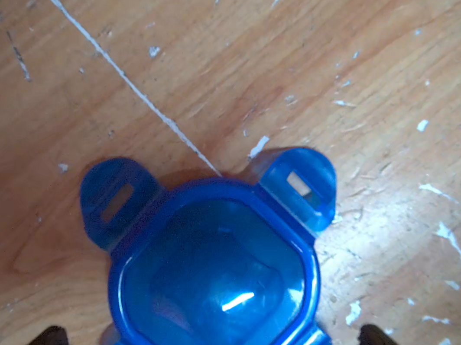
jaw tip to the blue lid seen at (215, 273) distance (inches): 1.0
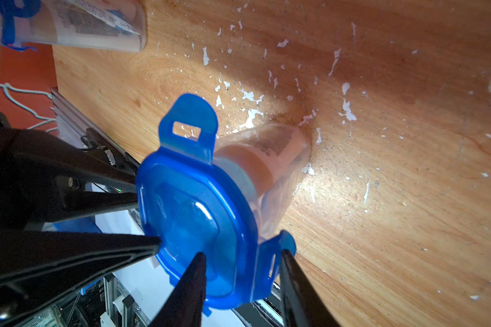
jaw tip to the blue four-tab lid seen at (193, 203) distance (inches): 1.5
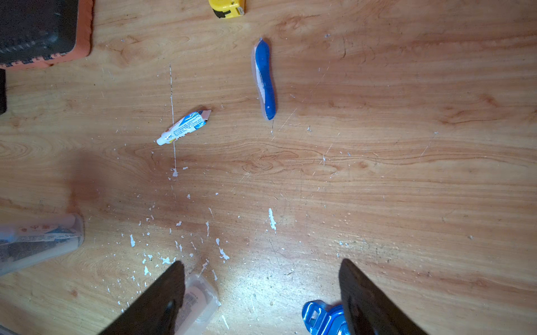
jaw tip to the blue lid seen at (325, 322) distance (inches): 8.1
